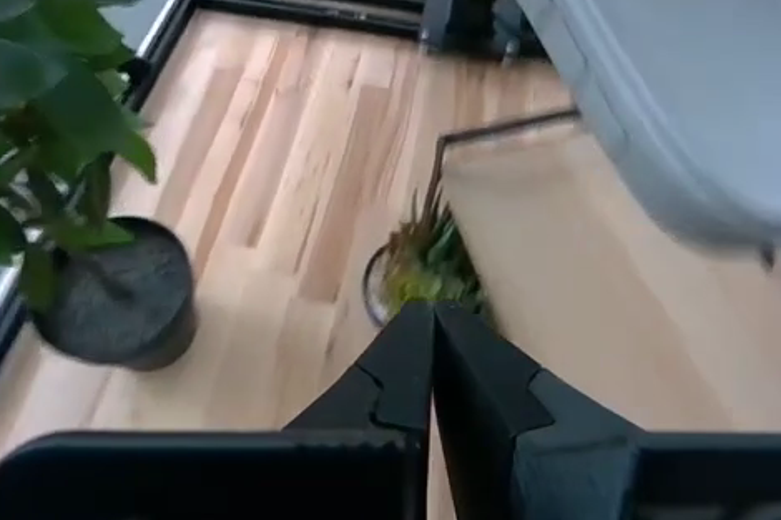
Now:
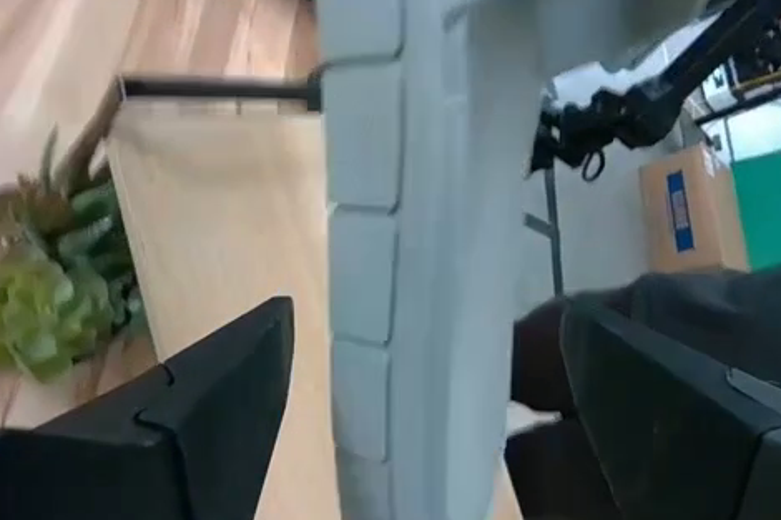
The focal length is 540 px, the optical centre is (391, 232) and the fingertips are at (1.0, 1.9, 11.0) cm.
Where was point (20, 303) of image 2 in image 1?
[412, 295]
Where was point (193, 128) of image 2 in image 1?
[502, 161]
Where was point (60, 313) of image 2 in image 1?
[435, 299]
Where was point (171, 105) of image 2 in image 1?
[479, 151]
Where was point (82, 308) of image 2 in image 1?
[447, 296]
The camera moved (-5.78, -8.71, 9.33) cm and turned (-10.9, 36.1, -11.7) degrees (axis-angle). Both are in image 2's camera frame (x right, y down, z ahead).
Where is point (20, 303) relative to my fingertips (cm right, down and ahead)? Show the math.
Same point in image 1: (412, 295)
Lens distortion: small
Without the rotation = (412, 295) rotated by (10.9, -36.1, 11.7) degrees = (26, 154)
Disparity in y = 154 - 303 = -149 px
Pixels from centre = 154 - 232 = -78 px
Depth = (focal length × move down - pixels from centre × move ahead) / disparity = (540 × (-8.71) - (-78) × 9.33) / (-149) = (-4703.4 - (-727.74)) / (-149) = -3975.66 / (-149) = 26.7 cm
Right of the camera ≈ -18.6 cm
Down from the camera ≈ 3.5 cm
Offset = (right, down, depth) - fingertips = (-18.6, 3.5, 26.7) - (1.0, 1.9, 11.0) = (-19.6, 1.6, 15.7) cm
Between the fingers? no
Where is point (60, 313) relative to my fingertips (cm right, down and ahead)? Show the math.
Same point in image 1: (435, 299)
Lens distortion: small
Without the rotation = (435, 299) rotated by (10.9, -36.1, 11.7) degrees = (57, 164)
Disparity in y = 164 - 313 = -149 px
Pixels from centre = 164 - 232 = -68 px
Depth = (focal length × move down - pixels from centre × move ahead) / disparity = (540 × (-8.71) - (-68) × 9.33) / (-149) = (-4703.4 - (-634.44)) / (-149) = -4068.96 / (-149) = 27.3 cm
Right of the camera ≈ -16.9 cm
Down from the camera ≈ 4.1 cm
Offset = (right, down, depth) - fingertips = (-16.9, 4.1, 27.3) - (1.0, 1.9, 11.0) = (-17.9, 2.2, 16.3) cm
Between the fingers? no
